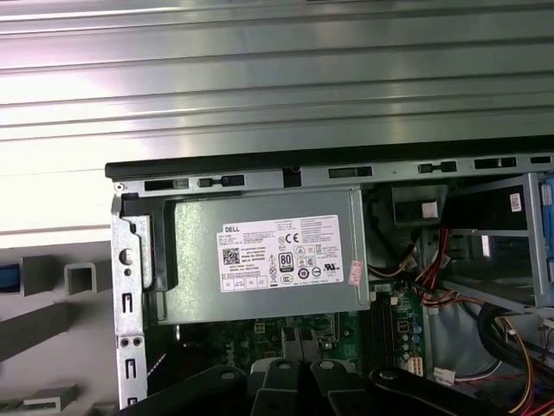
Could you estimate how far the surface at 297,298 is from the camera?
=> Roughly 215 mm.
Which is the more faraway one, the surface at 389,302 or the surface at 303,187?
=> The surface at 389,302.
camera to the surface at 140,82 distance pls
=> Roughly 380 mm.
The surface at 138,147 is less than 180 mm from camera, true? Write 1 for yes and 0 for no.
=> 0
